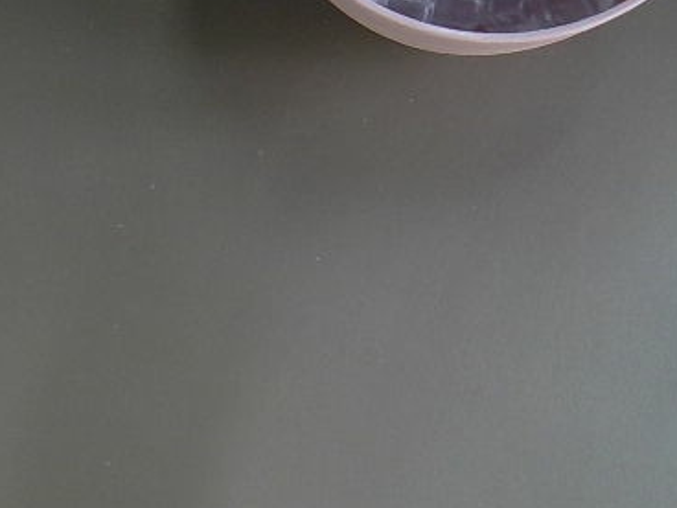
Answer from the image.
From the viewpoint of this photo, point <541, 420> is 0.403 m away.
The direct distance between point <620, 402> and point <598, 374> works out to 0.017 m.
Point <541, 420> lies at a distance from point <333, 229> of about 0.133 m.
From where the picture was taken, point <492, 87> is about 0.417 m away.
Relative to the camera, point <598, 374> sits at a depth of 0.406 m.
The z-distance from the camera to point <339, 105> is 0.412 m.
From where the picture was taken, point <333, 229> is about 0.406 m away.
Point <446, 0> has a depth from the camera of 0.367 m.
